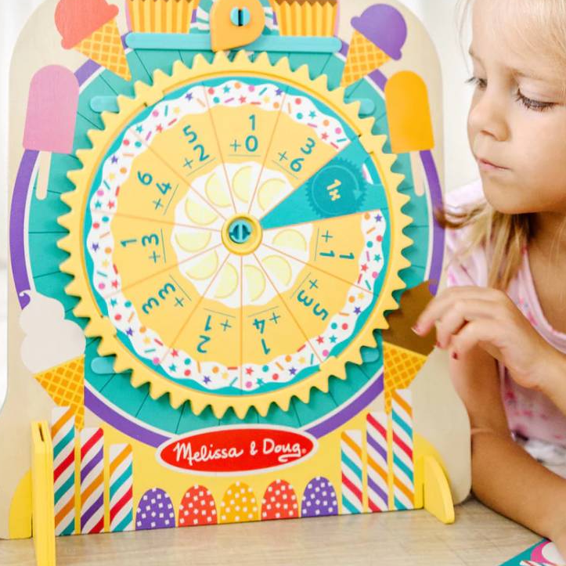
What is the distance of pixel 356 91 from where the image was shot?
84cm

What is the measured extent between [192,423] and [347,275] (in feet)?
0.60

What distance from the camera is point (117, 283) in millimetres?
790

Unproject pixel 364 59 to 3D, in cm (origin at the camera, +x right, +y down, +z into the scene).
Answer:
(7, -20, 84)

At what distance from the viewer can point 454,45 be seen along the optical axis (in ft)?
9.26

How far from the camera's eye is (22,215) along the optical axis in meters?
0.78

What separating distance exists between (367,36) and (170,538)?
1.50ft

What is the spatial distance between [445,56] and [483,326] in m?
2.15

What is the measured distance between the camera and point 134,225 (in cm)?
79

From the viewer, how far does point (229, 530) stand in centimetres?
80

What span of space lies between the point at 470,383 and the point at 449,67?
200 centimetres

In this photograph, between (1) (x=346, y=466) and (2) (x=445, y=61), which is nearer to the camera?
(1) (x=346, y=466)

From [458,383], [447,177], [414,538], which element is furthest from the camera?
[447,177]

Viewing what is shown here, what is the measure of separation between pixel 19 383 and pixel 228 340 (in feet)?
0.56

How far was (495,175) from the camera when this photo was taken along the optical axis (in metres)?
0.88

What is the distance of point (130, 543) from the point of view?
77 cm

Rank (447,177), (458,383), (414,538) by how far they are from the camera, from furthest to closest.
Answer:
1. (447,177)
2. (458,383)
3. (414,538)

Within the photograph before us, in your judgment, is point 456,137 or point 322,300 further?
point 456,137

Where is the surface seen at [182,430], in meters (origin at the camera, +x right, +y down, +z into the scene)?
(-0.08, 0.12, 0.80)

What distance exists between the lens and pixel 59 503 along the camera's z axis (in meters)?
0.78

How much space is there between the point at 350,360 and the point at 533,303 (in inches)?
13.1

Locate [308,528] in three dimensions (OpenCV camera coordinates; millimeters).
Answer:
(22, 204, 799)

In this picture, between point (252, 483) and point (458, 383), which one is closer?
point (252, 483)
